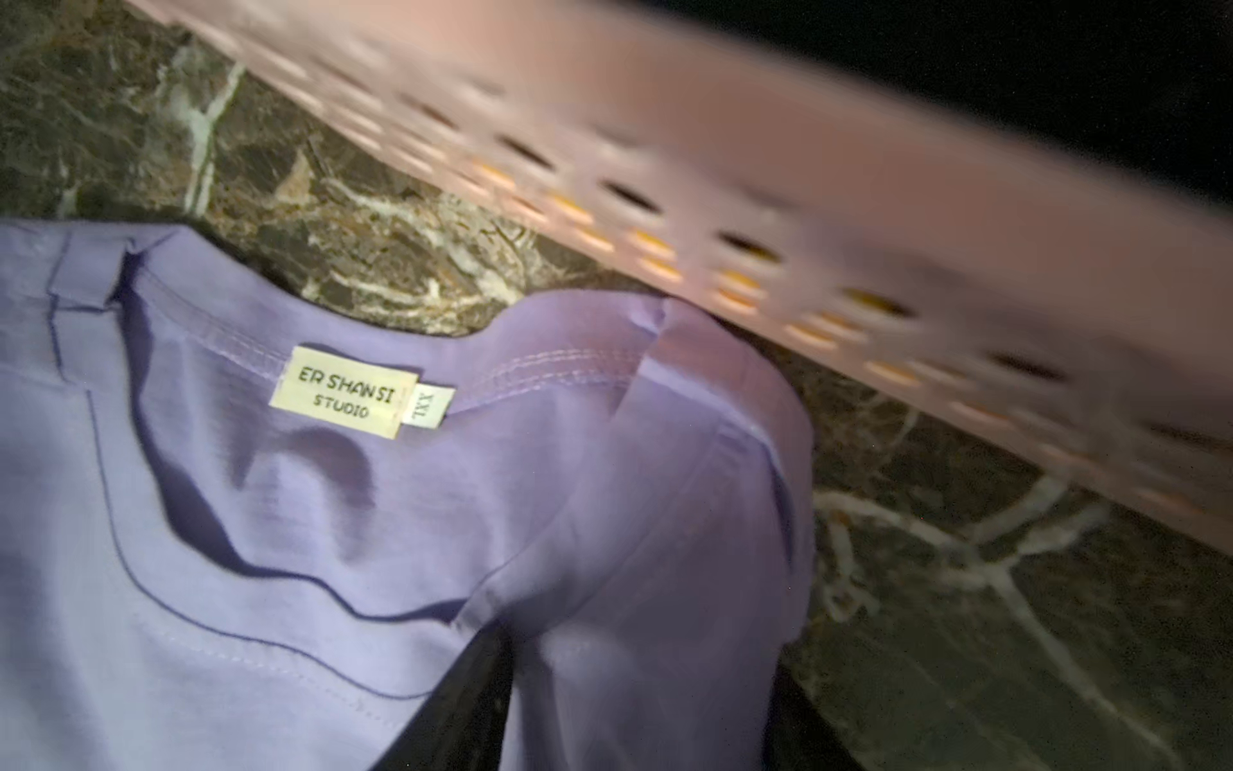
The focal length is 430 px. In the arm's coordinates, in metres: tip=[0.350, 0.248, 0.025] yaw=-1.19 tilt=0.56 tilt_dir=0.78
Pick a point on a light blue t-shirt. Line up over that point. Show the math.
Light blue t-shirt: at (259, 566)
Spot straight below the gripper: (613, 642)
Error right in the image ≈ -0.089 m
Error up in the image ≈ 0.011 m
Image right, in the arm's axes = (cos(yaw), sin(yaw)) = (cos(-1.19), sin(-1.19)) = (0.372, -0.928)
Image up, in the arm's axes = (-sin(yaw), cos(yaw)) = (0.928, 0.372)
Move = error right × image right + error up × image up = -0.089 × (0.372, -0.928) + 0.011 × (0.928, 0.372) = (-0.023, 0.087) m
Target = tip + move = (0.350, 0.248) + (-0.023, 0.087) = (0.327, 0.335) m
Length of the move = √((-0.023)² + 0.087²) = 0.090 m
Lined up already (within 0.02 m)? 0.090 ≥ 0.02, so no
